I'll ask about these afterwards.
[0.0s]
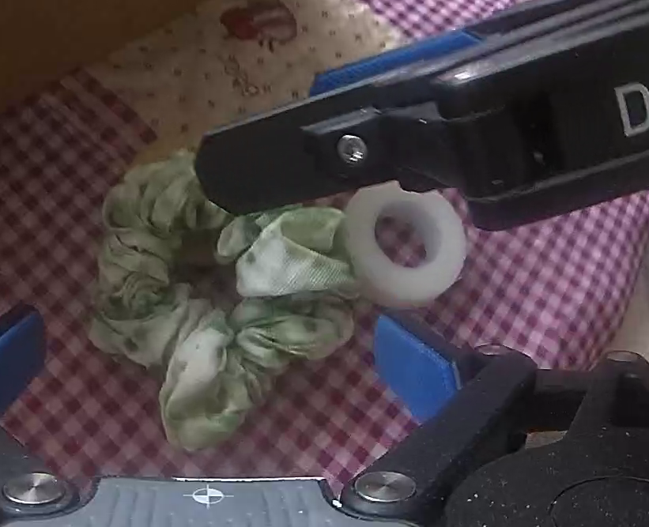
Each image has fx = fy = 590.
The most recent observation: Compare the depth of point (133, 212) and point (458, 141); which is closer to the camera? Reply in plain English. Of the two, point (133, 212) and point (458, 141), the one nearest the camera is point (458, 141).
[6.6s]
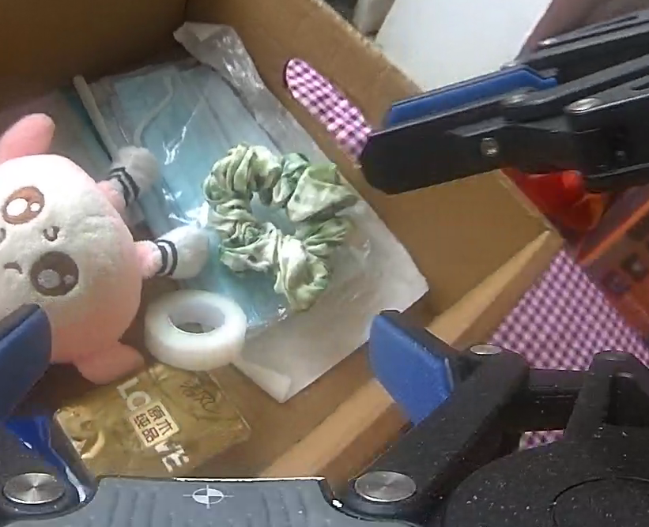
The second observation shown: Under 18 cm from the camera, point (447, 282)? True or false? false
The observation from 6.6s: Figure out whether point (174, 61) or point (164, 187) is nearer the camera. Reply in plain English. Of point (164, 187) and point (174, 61), the one in front from the camera's view is point (164, 187).
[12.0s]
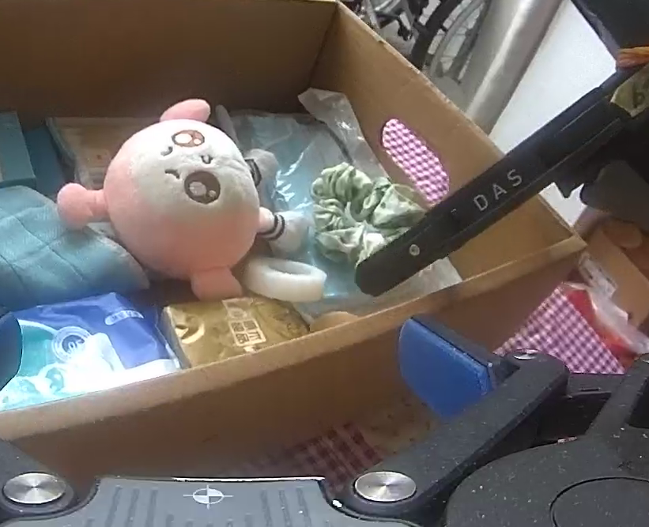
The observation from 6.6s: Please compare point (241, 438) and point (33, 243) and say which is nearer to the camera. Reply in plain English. For point (241, 438) versus point (33, 243), closer to the camera is point (33, 243).
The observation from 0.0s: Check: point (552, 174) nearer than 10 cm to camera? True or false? true
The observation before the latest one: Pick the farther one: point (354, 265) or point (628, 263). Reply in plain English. Of point (354, 265) and point (628, 263), the more distant from the viewpoint is point (628, 263).
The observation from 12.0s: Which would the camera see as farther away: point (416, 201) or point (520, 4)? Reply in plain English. Between point (416, 201) and point (520, 4), the more distant from the lens is point (520, 4).
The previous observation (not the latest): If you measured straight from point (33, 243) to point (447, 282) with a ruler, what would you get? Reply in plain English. The 3D distance between point (33, 243) and point (447, 282) comes to 22 cm.
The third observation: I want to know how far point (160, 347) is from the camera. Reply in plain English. Seen from the camera, point (160, 347) lies at a depth of 27 cm.
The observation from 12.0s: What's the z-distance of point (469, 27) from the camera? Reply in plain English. The picture puts point (469, 27) at a depth of 123 cm.
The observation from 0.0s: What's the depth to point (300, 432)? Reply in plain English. As far as I can tell, point (300, 432) is 19 cm from the camera.
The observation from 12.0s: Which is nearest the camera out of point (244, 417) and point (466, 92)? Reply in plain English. In the depth comparison of point (244, 417) and point (466, 92), the closer one is point (244, 417).
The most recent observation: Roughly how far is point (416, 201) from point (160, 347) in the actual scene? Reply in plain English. Measured in 3D, the distance from point (416, 201) to point (160, 347) is 24 cm.
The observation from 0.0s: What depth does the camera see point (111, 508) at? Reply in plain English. Along the camera's viewing axis, point (111, 508) is 6 cm out.
